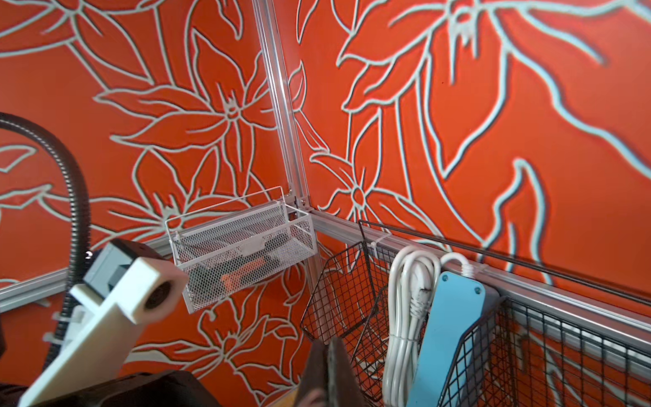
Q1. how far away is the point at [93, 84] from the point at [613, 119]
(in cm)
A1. Close to 70.1 cm.

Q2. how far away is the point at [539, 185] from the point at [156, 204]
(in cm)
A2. Close to 62.0 cm.

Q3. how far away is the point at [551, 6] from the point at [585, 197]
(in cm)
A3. Close to 14.6 cm.

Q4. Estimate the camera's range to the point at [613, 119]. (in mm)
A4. Looks like 203 mm.

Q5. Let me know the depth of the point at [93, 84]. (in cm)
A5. Maybe 49.5 cm.

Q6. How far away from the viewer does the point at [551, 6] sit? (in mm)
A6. It's about 213 mm away.

